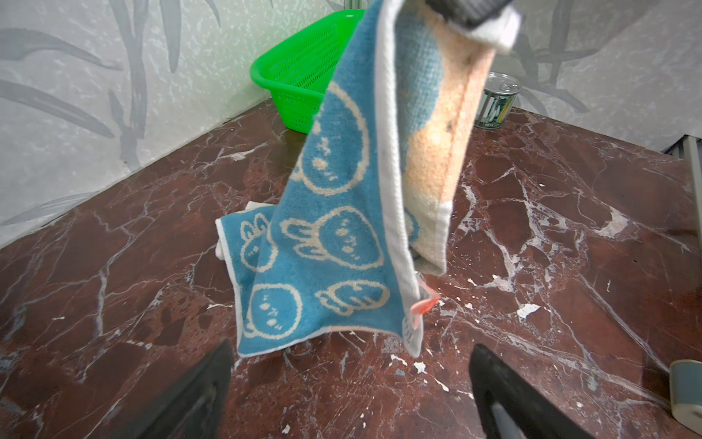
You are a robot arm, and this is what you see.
Of the spot at pixel 602,91 and the spot at pixel 254,237, the more distant from the viewpoint is the spot at pixel 602,91.
Of the spot at pixel 533,207 and the spot at pixel 600,25, the more distant from the viewpoint is the spot at pixel 600,25.
Of the spot at pixel 614,160 and the spot at pixel 543,220, the more distant from the viewpoint is the spot at pixel 614,160.
The distance of the spot at pixel 215,166 from the spot at pixel 614,160 is about 0.658m.
The depth of the spot at pixel 215,166 is 0.405m.
The 3D distance between the spot at pixel 533,207 and the spot at pixel 602,91 comes to 0.332m.
The direct distance between the spot at pixel 543,220 and the spot at pixel 600,25 works out to 0.368m.
